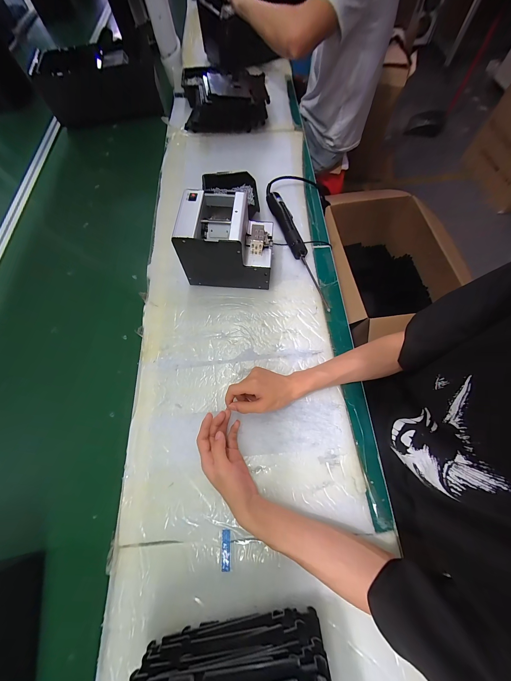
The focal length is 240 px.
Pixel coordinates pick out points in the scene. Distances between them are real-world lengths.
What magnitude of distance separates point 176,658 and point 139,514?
16.6 centimetres

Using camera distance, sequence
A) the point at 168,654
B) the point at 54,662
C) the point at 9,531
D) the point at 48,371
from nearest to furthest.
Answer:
the point at 168,654 → the point at 54,662 → the point at 9,531 → the point at 48,371

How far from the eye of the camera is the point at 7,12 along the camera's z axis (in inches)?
47.67

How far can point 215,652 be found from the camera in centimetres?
26.5

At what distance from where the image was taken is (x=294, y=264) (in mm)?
563

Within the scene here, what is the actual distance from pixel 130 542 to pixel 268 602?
0.220 metres

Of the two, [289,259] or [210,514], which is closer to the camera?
[210,514]

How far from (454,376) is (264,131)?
871 mm

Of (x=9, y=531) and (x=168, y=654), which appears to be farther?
(x=9, y=531)

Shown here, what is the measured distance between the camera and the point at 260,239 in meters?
0.473

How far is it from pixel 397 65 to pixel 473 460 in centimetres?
186.7

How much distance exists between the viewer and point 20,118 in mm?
1030

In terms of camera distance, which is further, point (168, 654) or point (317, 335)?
point (317, 335)

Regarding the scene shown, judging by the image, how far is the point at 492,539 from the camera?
202 mm

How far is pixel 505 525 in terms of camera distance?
19.3cm

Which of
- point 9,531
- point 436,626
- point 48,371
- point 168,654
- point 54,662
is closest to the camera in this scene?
point 436,626

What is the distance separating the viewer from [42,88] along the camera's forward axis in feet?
2.413

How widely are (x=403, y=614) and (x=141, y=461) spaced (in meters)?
0.394

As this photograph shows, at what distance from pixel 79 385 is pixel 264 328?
1.701ft

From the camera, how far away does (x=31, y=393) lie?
568 millimetres

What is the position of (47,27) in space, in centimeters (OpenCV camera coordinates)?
(-113.3, -170.9, 129.9)

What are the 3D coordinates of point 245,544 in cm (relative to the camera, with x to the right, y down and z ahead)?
(-1.5, 30.8, 35.9)

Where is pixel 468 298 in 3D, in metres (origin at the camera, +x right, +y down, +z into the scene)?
(0.281, -0.055, 0.314)
